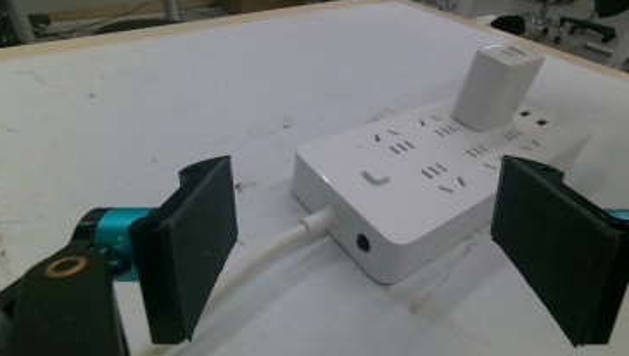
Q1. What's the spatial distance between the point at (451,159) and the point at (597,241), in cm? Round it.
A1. 15

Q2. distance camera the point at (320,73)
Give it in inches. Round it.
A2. 14

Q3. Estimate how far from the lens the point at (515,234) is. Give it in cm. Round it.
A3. 9

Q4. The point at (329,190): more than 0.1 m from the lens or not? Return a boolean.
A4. true

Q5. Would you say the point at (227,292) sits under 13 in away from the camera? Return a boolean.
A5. true

